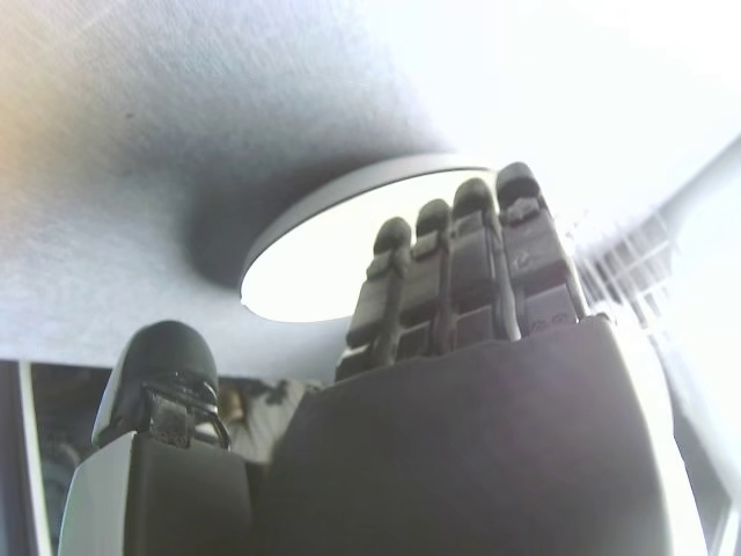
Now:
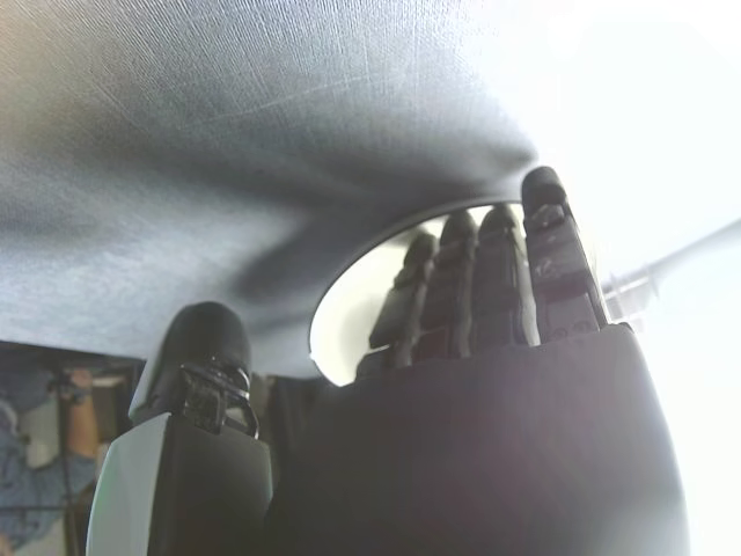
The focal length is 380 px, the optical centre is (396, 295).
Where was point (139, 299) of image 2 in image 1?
[93, 295]
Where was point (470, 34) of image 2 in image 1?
out of view
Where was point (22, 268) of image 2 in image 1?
out of view
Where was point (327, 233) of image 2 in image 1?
[247, 189]
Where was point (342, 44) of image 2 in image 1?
out of view
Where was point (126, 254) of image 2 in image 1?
[53, 240]
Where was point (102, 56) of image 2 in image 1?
out of view
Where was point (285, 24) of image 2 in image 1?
out of view
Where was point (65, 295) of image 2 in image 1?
[17, 299]
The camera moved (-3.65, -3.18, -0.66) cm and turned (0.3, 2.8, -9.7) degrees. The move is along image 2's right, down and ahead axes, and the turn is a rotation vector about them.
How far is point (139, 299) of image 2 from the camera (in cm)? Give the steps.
Match in image 1: (93, 295)
Lens distortion: small
Corrected for the turn = (93, 295) rotated by (-0.3, -2.8, 9.7) degrees = (66, 242)
Parallax in x = 66 − 139 = -73 px
Pixels from centre = 66 − 396 = -330 px
Depth = (focal length × move right − pixels from centre × move ahead) / parallax = (380 × (-3.65) − (-330) × (-0.66)) / (-73) = (-1387 − 217.8) / (-73) = -1604.8 / (-73) = 22.0 cm
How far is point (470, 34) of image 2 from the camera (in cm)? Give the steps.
Match in image 1: out of view, so can't triangulate
Depth by eye ≈ 10.1 cm
